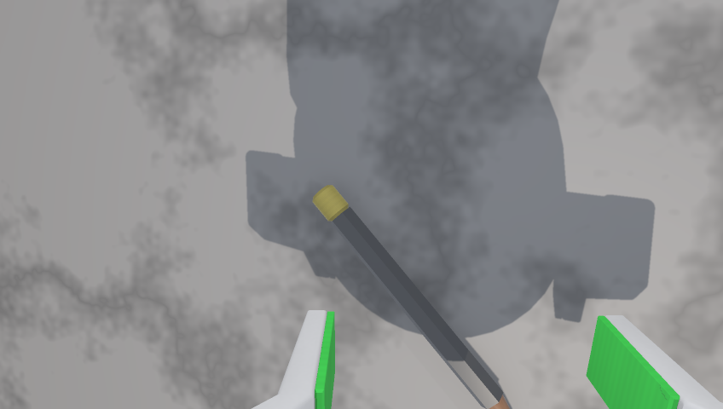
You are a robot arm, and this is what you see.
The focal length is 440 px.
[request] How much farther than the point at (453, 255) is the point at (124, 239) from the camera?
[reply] 2.7 cm.
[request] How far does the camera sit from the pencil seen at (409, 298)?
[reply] 13.7 cm.
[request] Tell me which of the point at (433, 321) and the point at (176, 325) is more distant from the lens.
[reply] The point at (176, 325).
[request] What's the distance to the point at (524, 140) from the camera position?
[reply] 13.1 cm.
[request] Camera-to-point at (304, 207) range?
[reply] 15.0 cm.
